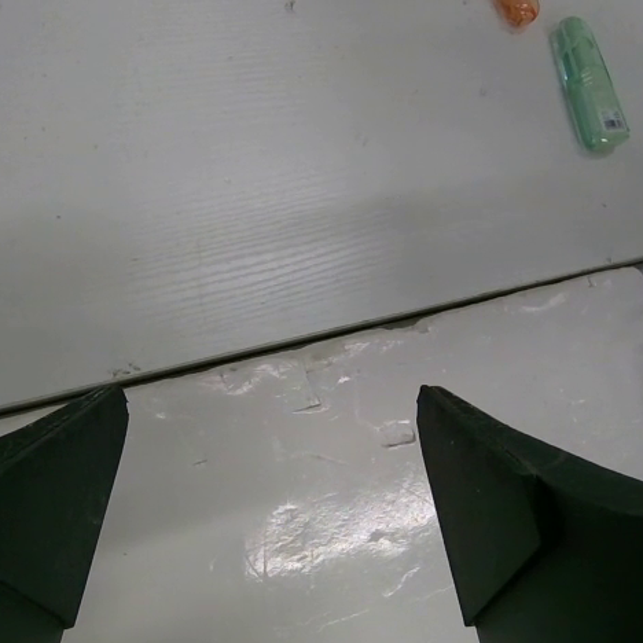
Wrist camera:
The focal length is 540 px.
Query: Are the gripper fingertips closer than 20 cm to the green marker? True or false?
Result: false
